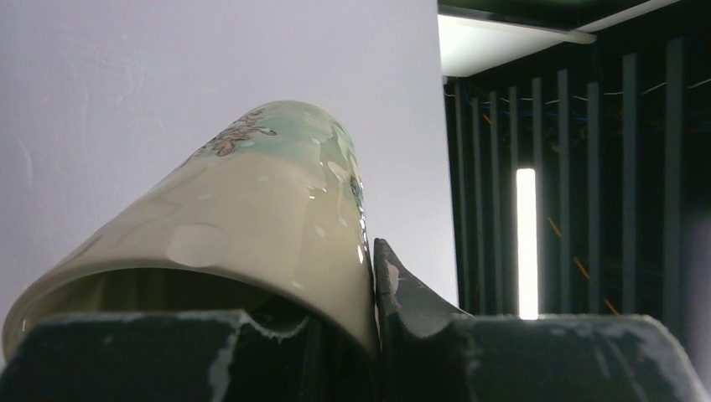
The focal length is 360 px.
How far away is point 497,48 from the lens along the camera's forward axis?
1465mm

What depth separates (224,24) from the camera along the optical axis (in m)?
0.628

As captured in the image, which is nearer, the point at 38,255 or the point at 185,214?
the point at 185,214

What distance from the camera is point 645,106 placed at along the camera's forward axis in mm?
1389

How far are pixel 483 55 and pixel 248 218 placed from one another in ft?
5.500

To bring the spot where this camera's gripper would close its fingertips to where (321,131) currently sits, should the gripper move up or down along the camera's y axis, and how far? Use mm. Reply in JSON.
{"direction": "up", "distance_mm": 51}

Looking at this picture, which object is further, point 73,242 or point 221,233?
point 73,242

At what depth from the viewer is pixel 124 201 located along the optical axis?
1.882 ft

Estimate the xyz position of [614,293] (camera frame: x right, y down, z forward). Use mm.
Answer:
(1172, 423, 1658)

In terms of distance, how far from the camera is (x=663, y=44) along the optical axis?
4.274 ft

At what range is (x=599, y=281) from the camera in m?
1.661

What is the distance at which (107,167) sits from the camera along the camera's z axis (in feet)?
1.845

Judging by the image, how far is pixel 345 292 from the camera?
0.090m

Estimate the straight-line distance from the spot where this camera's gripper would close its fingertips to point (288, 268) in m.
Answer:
0.065

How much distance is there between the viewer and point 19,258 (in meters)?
0.519

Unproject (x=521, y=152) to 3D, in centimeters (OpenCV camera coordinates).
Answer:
(84.7, -26.0, 190.4)

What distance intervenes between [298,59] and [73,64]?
352mm

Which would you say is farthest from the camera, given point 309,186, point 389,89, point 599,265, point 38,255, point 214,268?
point 599,265

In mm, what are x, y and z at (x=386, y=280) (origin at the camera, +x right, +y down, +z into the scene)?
(7, 21, 99)

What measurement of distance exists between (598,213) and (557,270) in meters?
0.438

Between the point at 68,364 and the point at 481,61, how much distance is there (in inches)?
72.33

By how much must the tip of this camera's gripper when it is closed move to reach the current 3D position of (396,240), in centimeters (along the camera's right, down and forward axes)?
(7.9, 6.7, 65.0)

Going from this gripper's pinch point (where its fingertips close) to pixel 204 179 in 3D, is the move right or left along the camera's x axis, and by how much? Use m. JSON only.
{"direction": "left", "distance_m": 0.043}

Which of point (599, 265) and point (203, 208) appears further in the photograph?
point (599, 265)

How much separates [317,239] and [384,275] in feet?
0.070

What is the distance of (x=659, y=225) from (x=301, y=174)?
1.832m

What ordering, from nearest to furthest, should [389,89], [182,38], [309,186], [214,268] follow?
1. [214,268]
2. [309,186]
3. [182,38]
4. [389,89]
